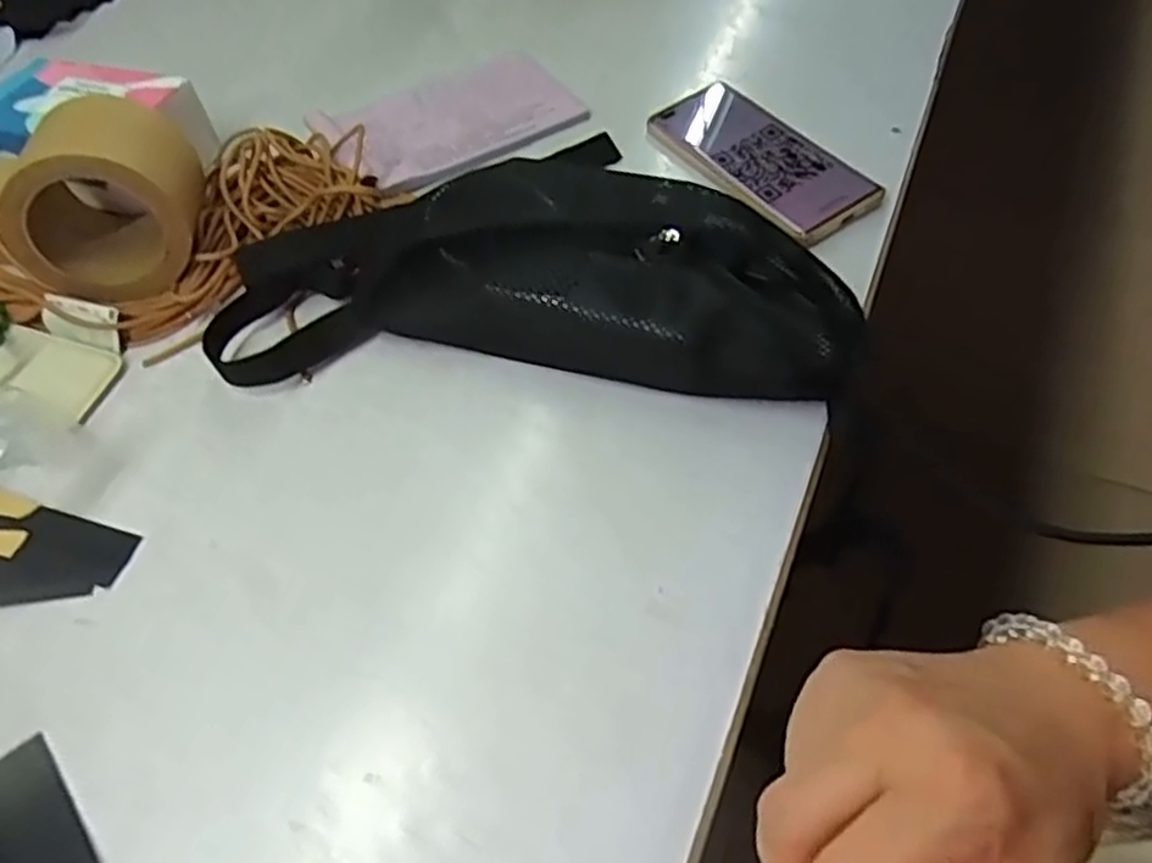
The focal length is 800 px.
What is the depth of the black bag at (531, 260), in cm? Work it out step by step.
Opposite edges: (205, 329), (862, 345)
True size ≈ 40.8 cm
Size in the image = √((862 - 205)² + (345 - 329)²) = 657 px
Distance from the camera = focal length · true size / size in the image = 800 · 40.8 / 657 = 49.7 cm
